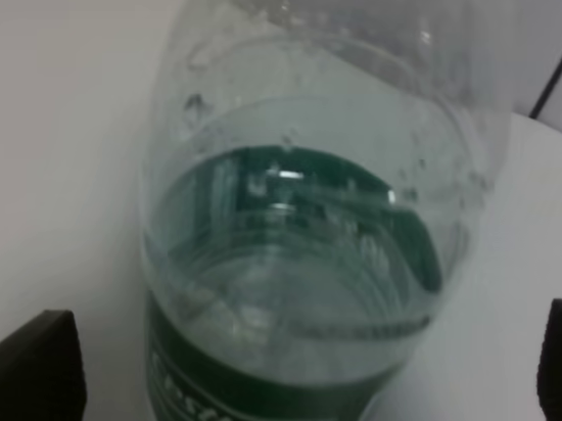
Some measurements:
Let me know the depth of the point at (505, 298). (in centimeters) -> around 22.4 centimeters
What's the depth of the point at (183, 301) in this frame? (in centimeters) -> around 11.0 centimeters
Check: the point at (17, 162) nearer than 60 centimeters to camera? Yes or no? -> yes
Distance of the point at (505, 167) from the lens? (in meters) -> around 0.278 meters
